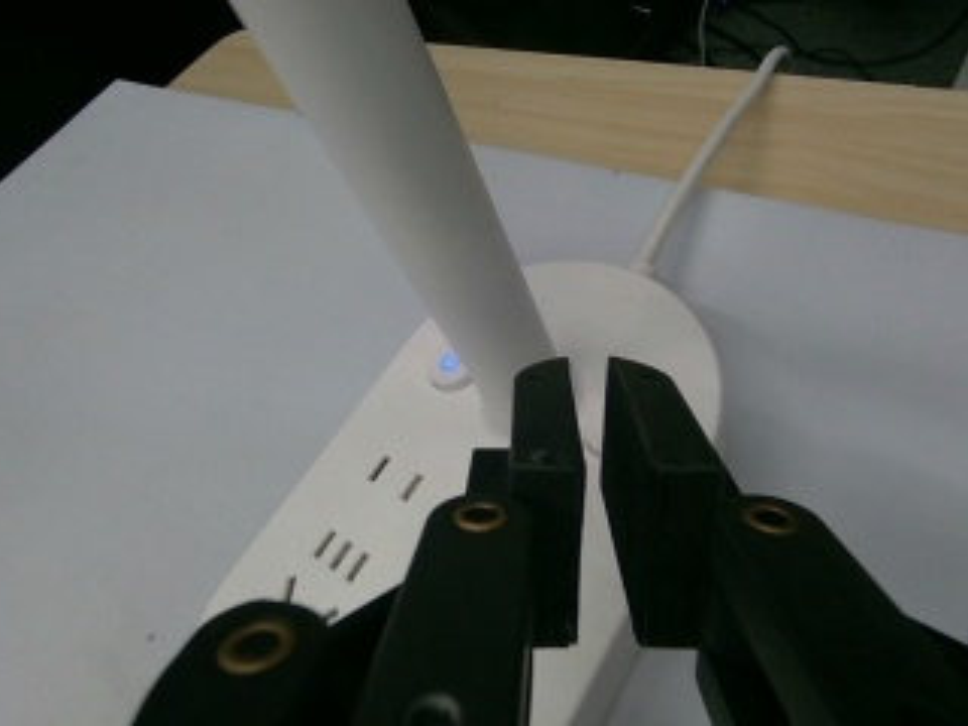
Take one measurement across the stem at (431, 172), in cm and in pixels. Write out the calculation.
Physical size ≈ 2.1 cm
Endpoints: (366, 213), (469, 149)
Apparent size = √((469 - 366)² + (213 - 149)²) = 121 px
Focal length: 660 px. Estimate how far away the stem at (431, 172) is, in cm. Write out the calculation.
Distance = focal length · physical size / apparent size = 660 · 2.1 / 121 = 11.5 cm
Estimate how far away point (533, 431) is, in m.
0.079
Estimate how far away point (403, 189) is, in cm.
10.8
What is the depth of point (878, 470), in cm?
17.1
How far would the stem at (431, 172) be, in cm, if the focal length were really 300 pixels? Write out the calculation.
Distance = focal length · physical size / apparent size = 300 · 2.1 / 121 = 5.2 cm
